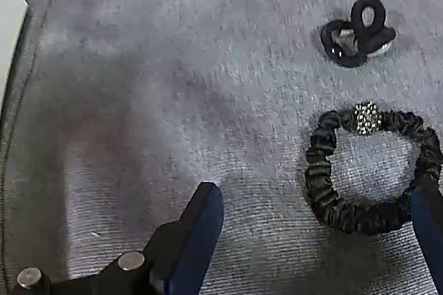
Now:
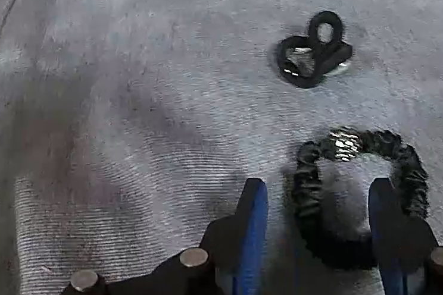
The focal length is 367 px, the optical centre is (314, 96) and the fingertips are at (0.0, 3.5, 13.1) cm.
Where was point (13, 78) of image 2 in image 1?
[61, 57]
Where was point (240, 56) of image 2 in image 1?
[287, 38]
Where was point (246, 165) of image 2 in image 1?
[294, 138]
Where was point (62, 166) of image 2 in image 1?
[114, 137]
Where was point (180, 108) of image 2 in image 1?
[230, 85]
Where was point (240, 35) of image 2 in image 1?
[286, 19]
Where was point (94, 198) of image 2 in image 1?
[146, 168]
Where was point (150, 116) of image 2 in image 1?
[201, 91]
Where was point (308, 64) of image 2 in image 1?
[351, 45]
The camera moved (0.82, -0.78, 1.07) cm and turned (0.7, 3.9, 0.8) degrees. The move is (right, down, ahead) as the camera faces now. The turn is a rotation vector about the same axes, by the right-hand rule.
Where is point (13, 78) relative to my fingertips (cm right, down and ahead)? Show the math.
In image 1: (61, 57)
Lens distortion: too large to triangulate
Depth ≈ 13.8 cm
Right of the camera ≈ -15.1 cm
Down from the camera ≈ -0.9 cm
Offset = (right, down, depth) − fingertips = (-15.1, -0.9, 13.8) − (0.0, 3.5, 13.1) = (-15.1, -4.4, 0.7) cm
Between the fingers? no
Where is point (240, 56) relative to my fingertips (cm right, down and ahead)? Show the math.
In image 1: (287, 38)
Lens distortion: small
Without the rotation = (287, 38) rotated by (-0.7, -3.9, -0.8) degrees = (261, 43)
Shift in x = 261 − 240 = 21 px
Pixels from centre = 261 − 314 = -53 px
Depth = (focal length × move right − pixels from centre × move ahead) ÷ shift = (367 × 0.82 − (-53) × 1.07) ÷ 21 = (300.94 − (-56.71)) ÷ 21 = 357.65 ÷ 21 = 17.0 cm
Right of the camera = (x − centre x) × depth ÷ focal length = (240 − 314) × 17.0 ÷ 367 = -3.4 cm
Down from the camera = (y − centre y) × depth ÷ focal length = (56 − 96) × 17.0 ÷ 367 = -1.9 cm
Offset = (right, down, depth) − fingertips = (-3.4, -1.9, 17.0) − (0.0, 3.5, 13.1) = (-3.4, -5.4, 3.9) cm
Between the fingers? no
